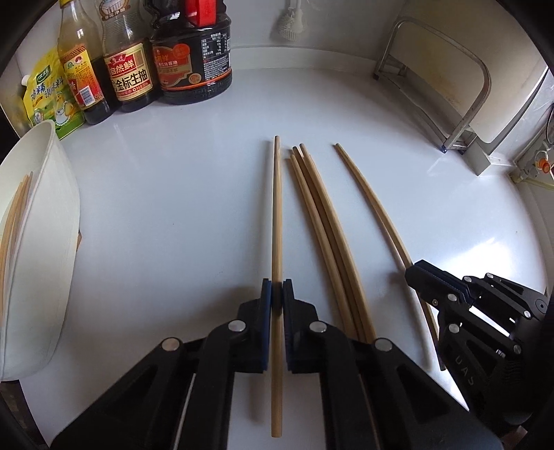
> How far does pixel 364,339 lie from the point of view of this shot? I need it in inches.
4.9 inches
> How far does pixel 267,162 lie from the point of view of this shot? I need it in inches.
7.2 inches
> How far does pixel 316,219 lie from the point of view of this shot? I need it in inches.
6.2 inches
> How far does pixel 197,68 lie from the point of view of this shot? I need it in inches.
6.9 inches
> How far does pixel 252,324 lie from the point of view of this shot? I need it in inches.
3.3 inches
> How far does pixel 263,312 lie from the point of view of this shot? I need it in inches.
3.6 inches
